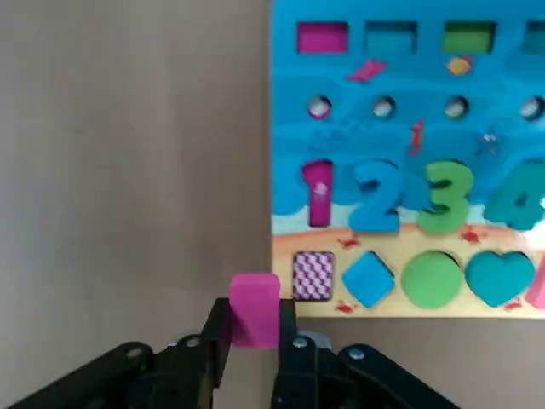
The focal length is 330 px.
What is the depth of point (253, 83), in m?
0.18
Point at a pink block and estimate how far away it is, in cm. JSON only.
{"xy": [254, 293], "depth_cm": 14.0}
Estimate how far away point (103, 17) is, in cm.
16.7
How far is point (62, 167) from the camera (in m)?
0.19
